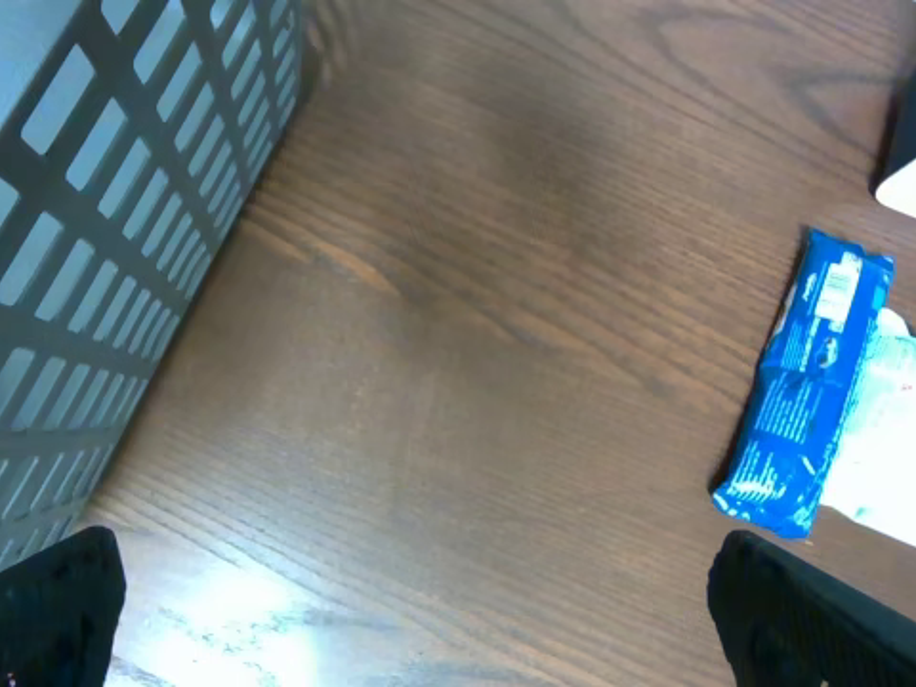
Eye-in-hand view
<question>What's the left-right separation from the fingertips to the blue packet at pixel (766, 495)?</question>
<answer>20.9 centimeters right, roughly.</answer>
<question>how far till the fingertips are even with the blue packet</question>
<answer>About 21.7 centimeters along the axis.</answer>
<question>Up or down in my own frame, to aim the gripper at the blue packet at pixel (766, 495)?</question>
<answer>Move down.</answer>
